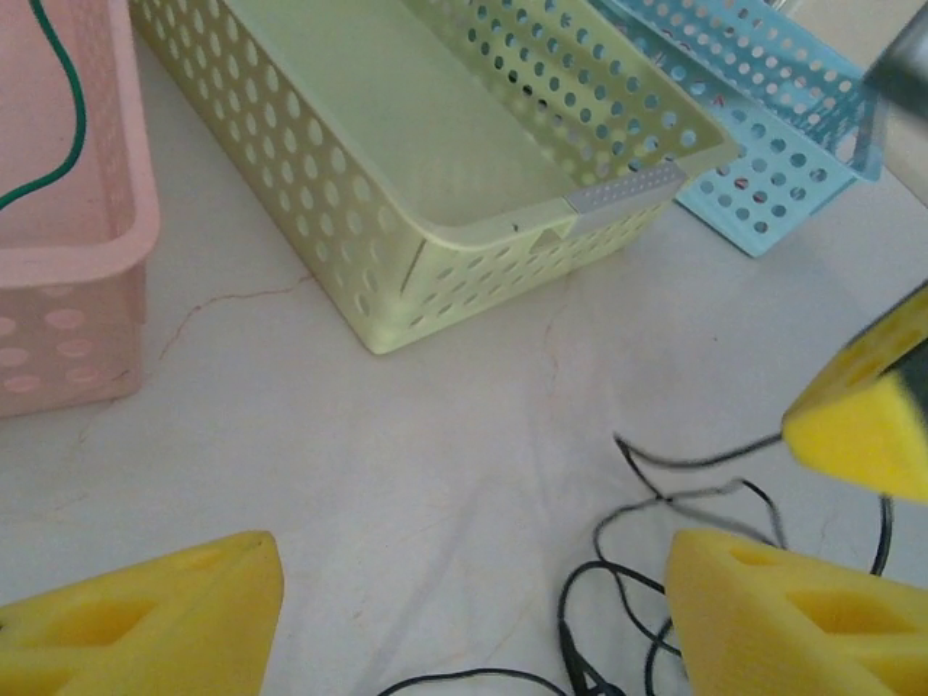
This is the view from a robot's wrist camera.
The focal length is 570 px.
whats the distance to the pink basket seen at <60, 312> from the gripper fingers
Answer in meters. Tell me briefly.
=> From the end effector fingertips to the pink basket seen at <60, 312> it is 0.118 meters.
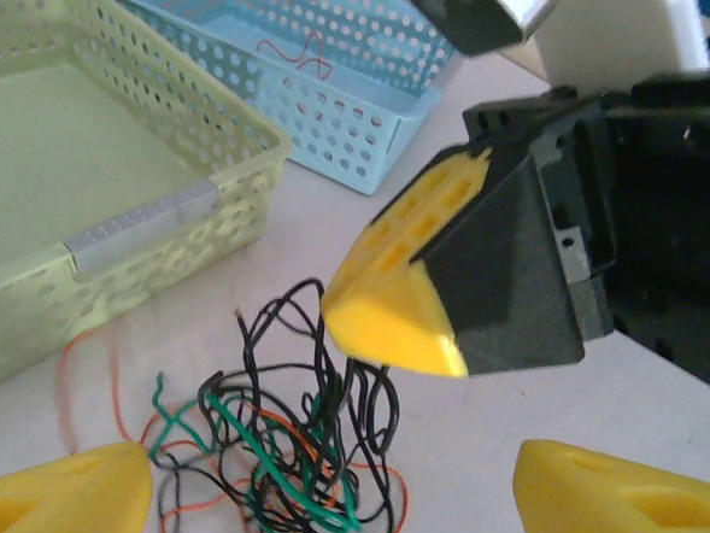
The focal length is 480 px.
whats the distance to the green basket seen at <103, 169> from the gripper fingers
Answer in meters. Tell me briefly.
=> From the end effector fingertips to the green basket seen at <103, 169> it is 0.332 meters.
